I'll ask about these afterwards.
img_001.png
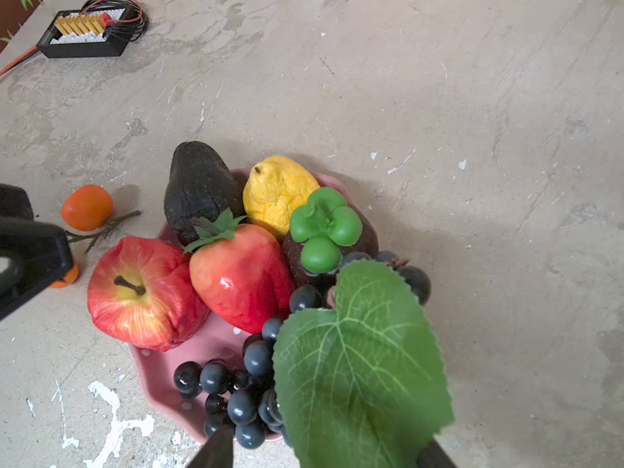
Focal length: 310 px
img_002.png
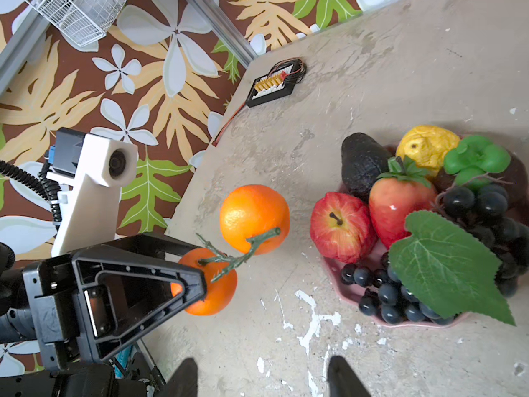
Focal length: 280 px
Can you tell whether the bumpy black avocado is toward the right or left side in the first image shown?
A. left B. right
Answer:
A.
